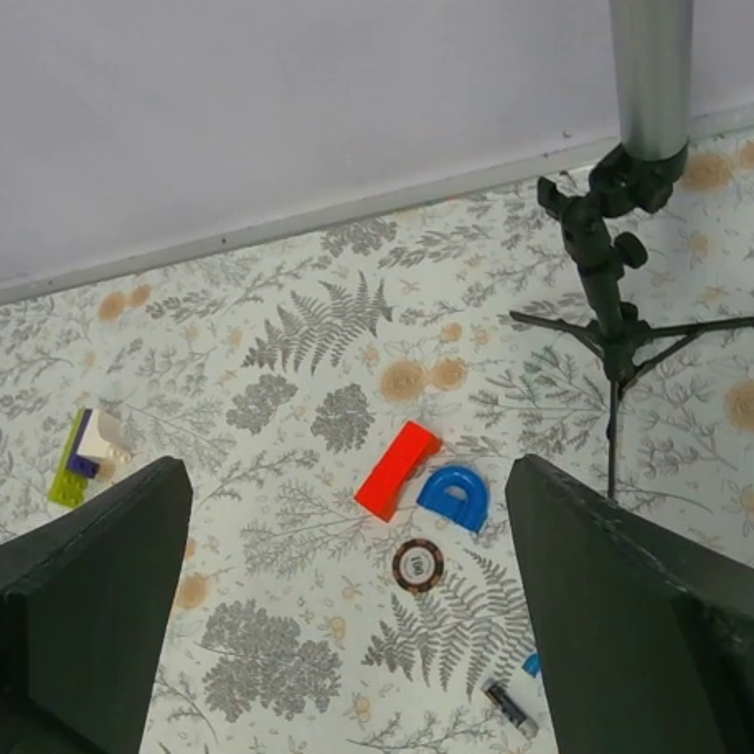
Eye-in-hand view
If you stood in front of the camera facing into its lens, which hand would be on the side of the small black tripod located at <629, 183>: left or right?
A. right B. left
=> B
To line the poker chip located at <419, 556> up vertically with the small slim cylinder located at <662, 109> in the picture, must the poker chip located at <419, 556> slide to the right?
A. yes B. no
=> A
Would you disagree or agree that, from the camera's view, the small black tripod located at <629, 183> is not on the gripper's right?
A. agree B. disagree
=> B
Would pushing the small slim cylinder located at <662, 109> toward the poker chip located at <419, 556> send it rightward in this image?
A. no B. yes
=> A
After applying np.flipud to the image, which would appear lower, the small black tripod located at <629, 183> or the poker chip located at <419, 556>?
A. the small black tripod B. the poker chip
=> A
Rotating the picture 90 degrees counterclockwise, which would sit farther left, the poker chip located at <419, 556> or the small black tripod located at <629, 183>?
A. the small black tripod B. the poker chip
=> A
